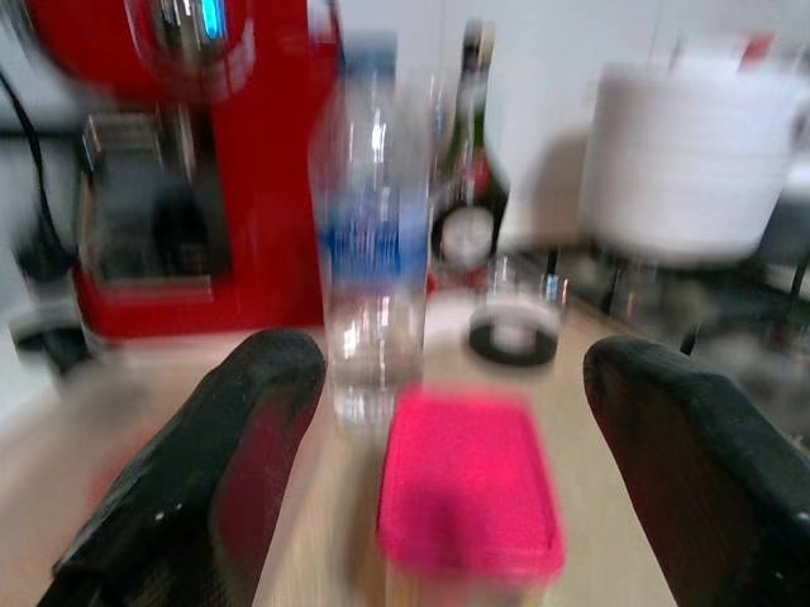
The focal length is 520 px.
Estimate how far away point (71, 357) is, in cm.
36.3
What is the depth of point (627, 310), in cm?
46.2
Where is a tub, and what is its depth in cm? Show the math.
Location: (470, 500)
Edge pixels: (380, 496), (554, 496)
Apparent span = 554 − 380 = 174 px
Actual span ≈ 6.4 cm
Depth = focal length × actual span / apparent span = 520 × 6.4 / 174 = 19.1 cm
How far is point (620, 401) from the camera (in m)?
0.088
